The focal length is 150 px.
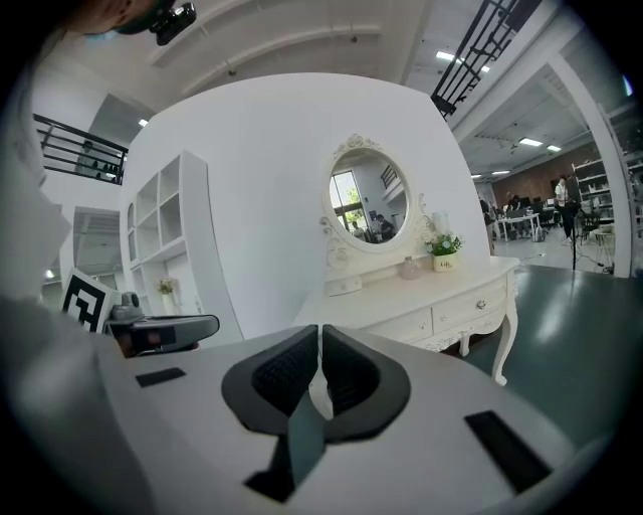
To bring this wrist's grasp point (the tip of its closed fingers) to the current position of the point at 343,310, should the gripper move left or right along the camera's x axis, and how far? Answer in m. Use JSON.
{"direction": "right", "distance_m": 0.080}

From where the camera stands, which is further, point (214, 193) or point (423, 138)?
point (214, 193)

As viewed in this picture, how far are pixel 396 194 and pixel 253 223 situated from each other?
885mm

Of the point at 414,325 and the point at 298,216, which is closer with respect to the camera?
the point at 414,325

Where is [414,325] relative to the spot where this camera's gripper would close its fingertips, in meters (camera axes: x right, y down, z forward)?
(0.303, 0.179, 0.320)

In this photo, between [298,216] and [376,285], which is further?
[298,216]

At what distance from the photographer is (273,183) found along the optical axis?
86.9cm

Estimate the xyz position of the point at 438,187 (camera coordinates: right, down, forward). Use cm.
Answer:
(69.9, -40.4, 75.2)

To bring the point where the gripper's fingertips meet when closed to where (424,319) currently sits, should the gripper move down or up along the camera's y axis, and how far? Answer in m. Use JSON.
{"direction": "down", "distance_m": 0.163}

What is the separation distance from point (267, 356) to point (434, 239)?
776 millimetres

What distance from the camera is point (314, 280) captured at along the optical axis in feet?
2.878

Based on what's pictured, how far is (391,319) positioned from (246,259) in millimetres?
875

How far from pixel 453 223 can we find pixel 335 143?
877mm

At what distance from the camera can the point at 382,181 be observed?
2.672 feet

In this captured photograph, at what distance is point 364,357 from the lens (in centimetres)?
6.6

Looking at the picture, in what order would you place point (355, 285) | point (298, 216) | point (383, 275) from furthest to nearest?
1. point (298, 216)
2. point (383, 275)
3. point (355, 285)

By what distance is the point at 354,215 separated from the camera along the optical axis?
0.834 m

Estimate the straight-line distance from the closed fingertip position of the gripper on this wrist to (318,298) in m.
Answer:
0.671

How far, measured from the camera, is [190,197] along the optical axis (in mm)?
752

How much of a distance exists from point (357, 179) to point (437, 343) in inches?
34.66

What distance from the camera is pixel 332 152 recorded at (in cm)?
81.5

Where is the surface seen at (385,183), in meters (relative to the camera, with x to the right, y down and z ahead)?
(0.364, -0.415, 0.813)

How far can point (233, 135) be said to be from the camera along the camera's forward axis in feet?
2.888

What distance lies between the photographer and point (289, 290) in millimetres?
898

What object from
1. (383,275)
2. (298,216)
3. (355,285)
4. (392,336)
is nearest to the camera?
(392,336)

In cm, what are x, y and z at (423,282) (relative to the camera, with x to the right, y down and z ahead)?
(41.7, 11.7, 56.3)

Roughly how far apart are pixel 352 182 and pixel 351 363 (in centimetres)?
90.5
